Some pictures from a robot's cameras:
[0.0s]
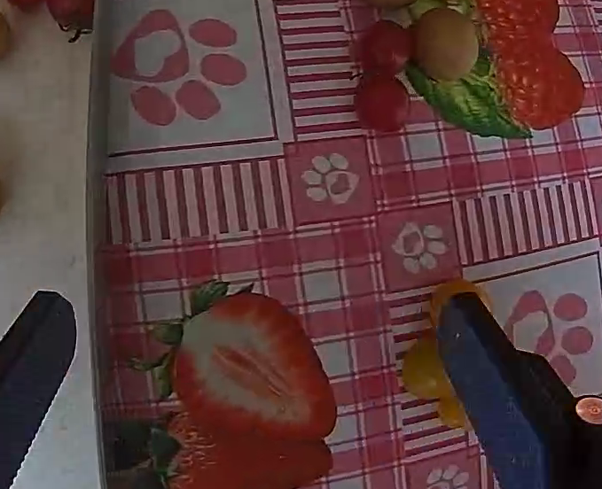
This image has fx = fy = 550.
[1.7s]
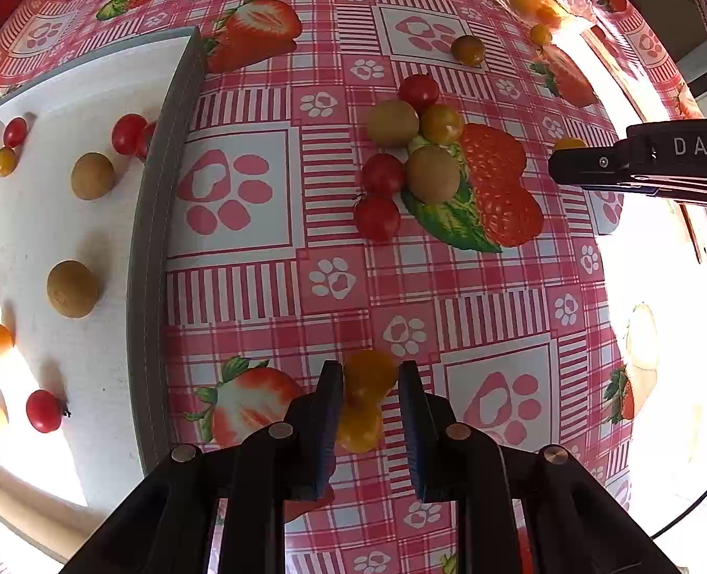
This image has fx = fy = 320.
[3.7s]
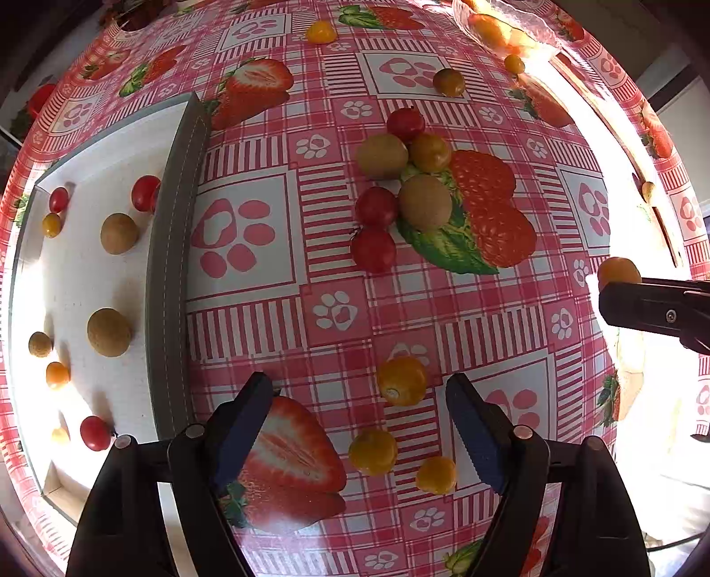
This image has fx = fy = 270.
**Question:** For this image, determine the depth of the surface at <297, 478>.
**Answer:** roughly 11.2 cm

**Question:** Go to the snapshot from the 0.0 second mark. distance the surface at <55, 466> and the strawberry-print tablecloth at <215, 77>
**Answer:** roughly 14.8 cm

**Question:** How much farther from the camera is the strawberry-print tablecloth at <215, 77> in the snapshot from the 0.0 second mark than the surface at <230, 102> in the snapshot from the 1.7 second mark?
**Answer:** 4.2 cm

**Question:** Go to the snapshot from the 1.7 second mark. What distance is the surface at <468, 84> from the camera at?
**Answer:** roughly 16.2 cm

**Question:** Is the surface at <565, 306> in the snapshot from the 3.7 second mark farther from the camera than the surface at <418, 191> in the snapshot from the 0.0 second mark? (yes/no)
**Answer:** no

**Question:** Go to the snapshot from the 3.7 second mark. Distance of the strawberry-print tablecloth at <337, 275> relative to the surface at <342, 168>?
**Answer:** roughly 5.9 cm

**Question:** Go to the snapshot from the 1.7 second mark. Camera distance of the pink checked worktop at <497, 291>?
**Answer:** roughly 14.6 cm

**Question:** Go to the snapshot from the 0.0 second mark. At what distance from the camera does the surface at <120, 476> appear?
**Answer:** roughly 17.0 cm

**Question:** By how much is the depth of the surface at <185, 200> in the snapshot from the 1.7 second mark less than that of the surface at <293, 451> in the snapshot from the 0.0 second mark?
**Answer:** 4.9 cm

